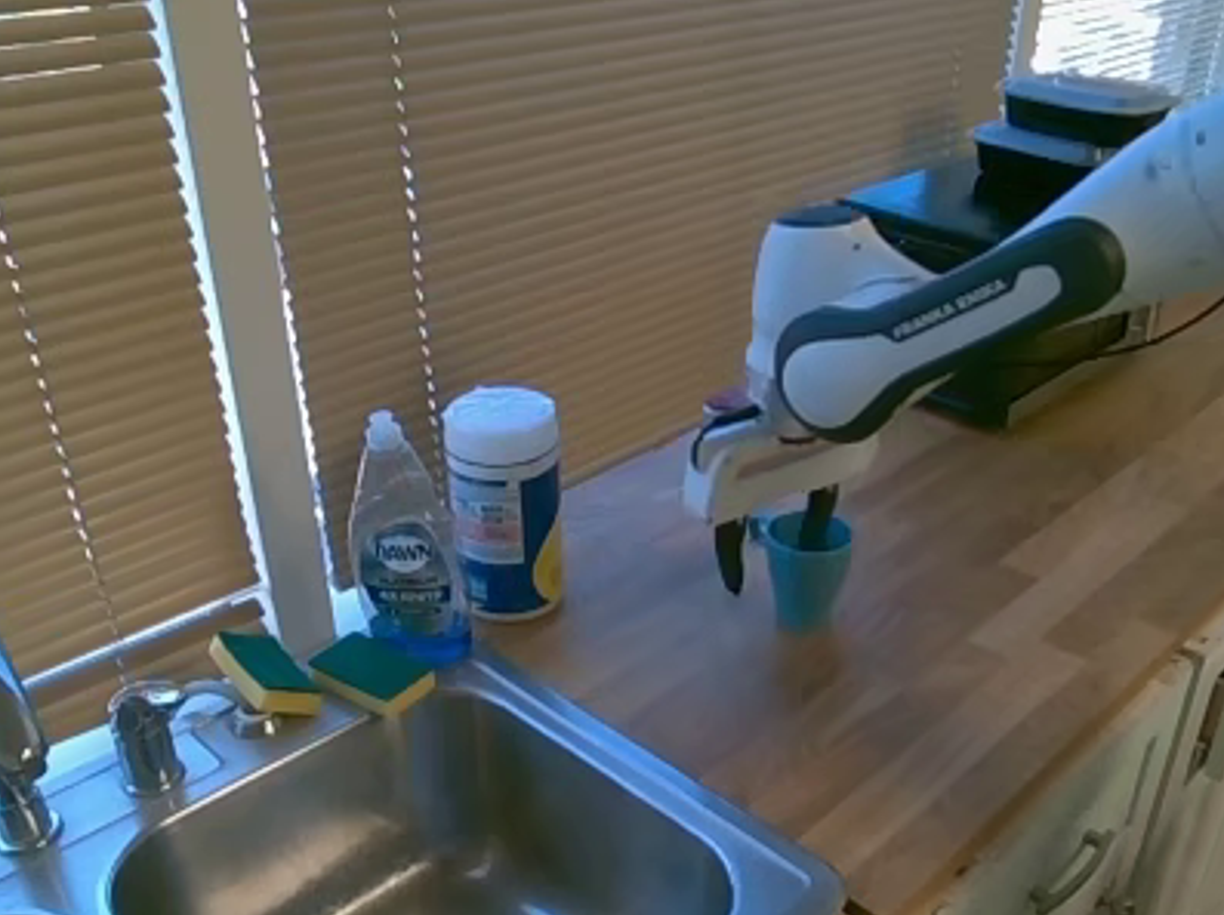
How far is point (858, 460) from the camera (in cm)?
110.9
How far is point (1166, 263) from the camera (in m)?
0.747
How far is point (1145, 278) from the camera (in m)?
0.754
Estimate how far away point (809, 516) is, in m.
1.139
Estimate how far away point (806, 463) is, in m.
1.070
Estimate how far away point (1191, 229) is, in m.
0.731
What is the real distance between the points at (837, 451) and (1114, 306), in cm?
34.3
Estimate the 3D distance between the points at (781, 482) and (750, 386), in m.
0.094
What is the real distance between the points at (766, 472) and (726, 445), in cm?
5.8
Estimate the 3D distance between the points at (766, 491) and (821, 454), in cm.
6.3
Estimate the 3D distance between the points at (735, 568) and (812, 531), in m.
0.093
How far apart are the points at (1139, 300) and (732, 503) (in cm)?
37.2
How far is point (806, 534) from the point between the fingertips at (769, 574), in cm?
5.1
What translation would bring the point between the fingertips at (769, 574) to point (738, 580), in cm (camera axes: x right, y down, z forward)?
-3.3, 0.4, -4.0
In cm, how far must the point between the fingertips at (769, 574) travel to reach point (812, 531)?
5.6
